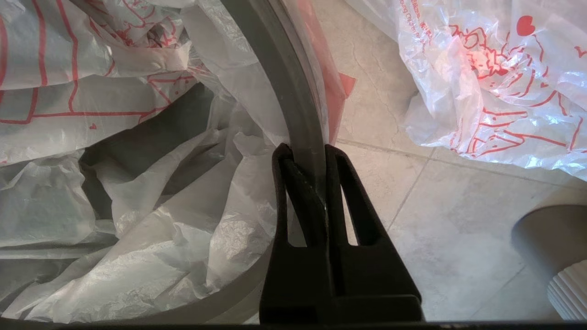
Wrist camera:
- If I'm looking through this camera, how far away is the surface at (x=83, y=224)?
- I'd say 18.9 cm.
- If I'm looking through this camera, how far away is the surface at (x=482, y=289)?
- I'd say 61.1 cm.
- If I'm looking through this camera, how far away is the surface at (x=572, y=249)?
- I'd say 41.6 cm.
